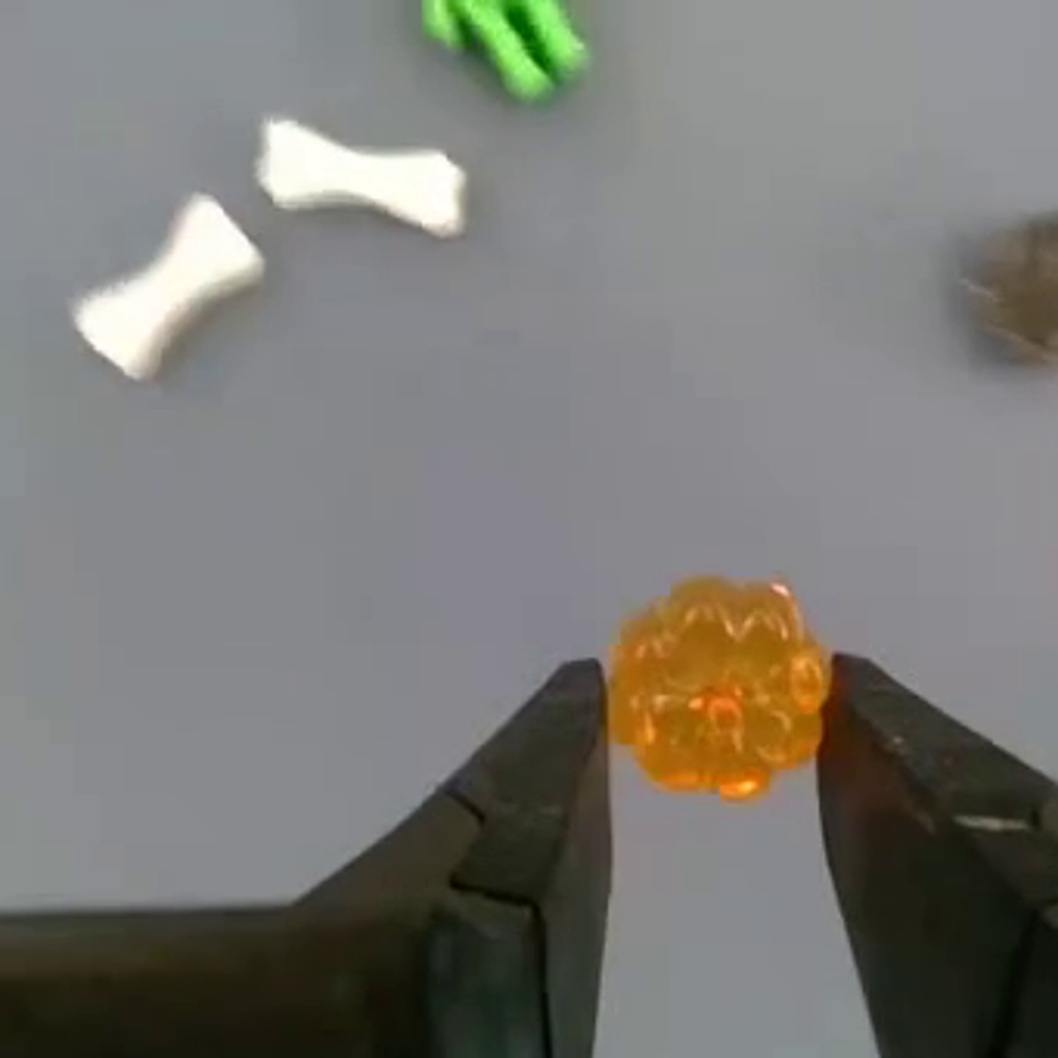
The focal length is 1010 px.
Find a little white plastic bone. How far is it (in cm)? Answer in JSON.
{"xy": [134, 314], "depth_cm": 13.2}
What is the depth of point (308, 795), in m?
0.152
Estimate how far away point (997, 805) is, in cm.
7.3
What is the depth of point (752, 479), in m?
0.151
